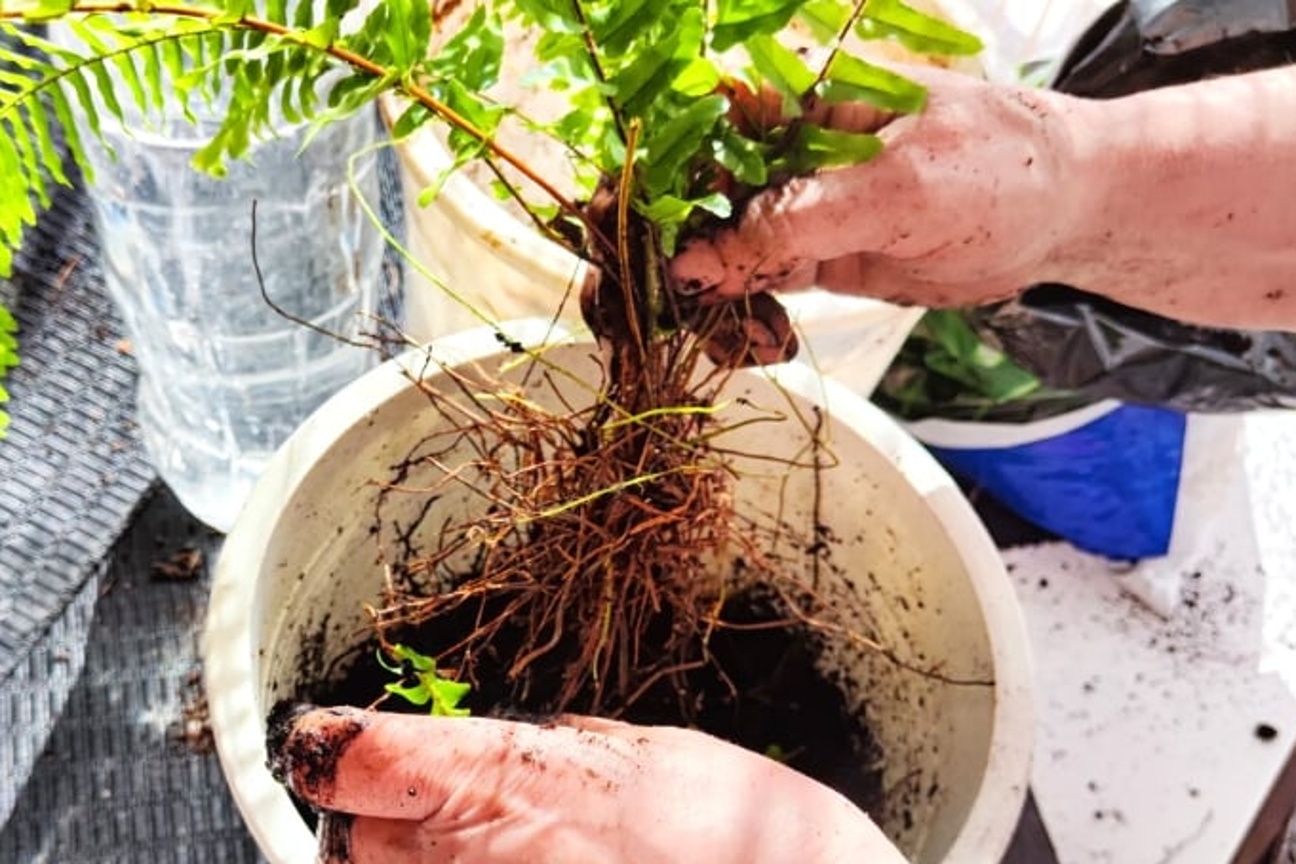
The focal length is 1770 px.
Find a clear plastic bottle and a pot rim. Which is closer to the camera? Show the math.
Clear plastic bottle: at (238, 290), depth ≈ 68.0 cm
Pot rim: at (554, 333), depth ≈ 48.4 cm
Comparison: 48.4 < 68.0
Closer to the camera: pot rim
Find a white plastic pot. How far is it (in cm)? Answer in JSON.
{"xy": [868, 562], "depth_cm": 51.3}
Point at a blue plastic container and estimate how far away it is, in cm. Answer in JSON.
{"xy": [1076, 471], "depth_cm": 65.1}
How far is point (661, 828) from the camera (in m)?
0.39
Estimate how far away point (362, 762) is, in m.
0.39
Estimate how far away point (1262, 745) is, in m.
0.65
